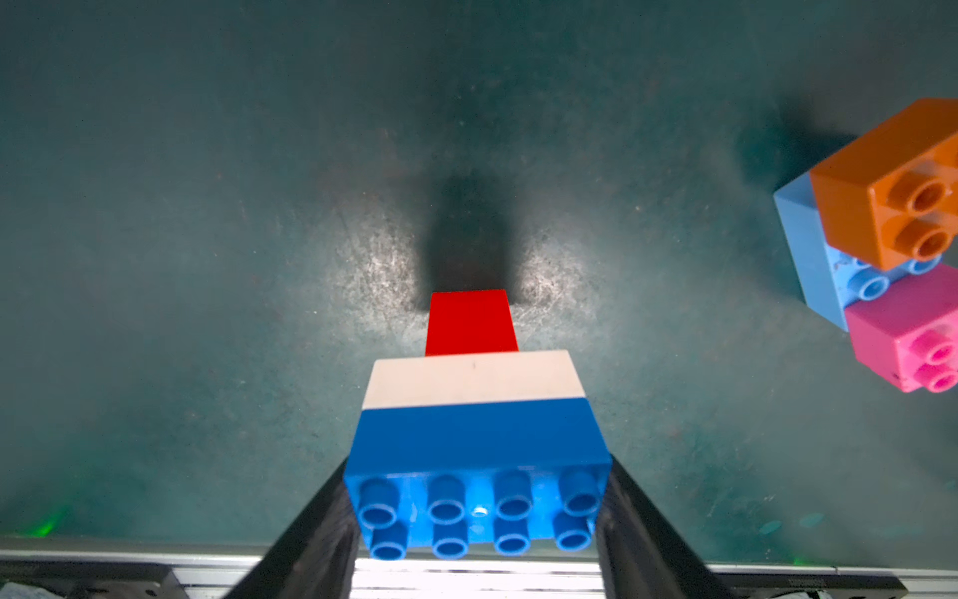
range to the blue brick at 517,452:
0.077 metres
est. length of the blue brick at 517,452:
0.059 metres
